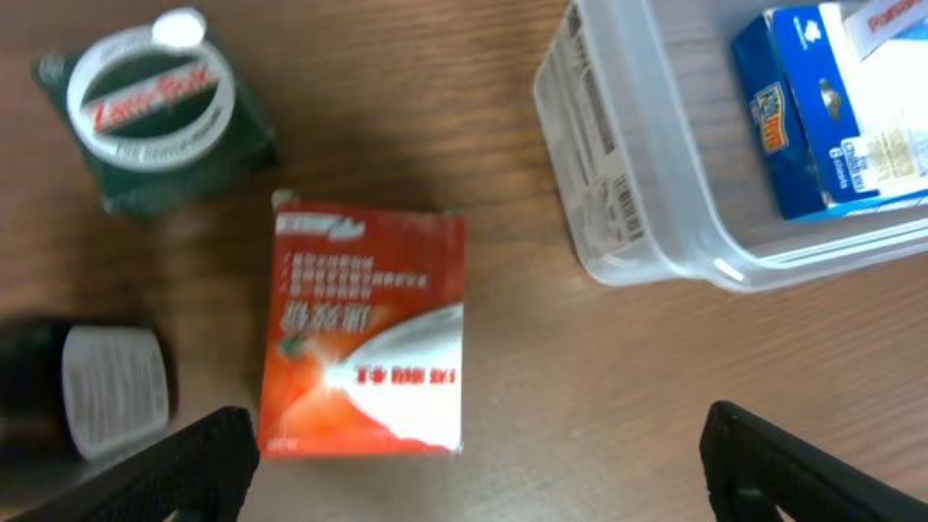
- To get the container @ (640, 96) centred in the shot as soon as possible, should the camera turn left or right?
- Right
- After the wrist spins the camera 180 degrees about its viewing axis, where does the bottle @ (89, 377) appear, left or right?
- Right
